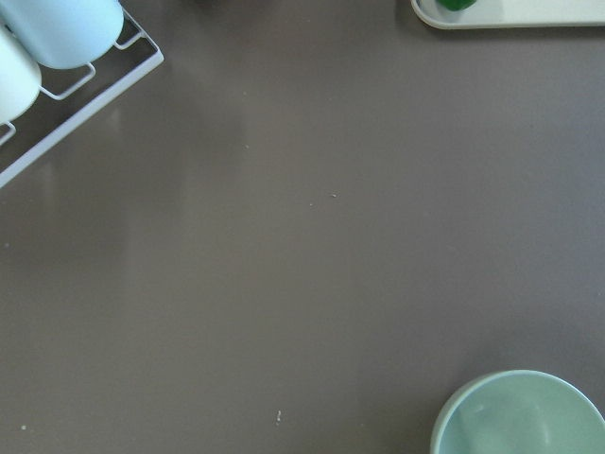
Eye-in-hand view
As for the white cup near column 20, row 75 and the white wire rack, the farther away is the white wire rack.
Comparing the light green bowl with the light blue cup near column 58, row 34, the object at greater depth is the light green bowl.
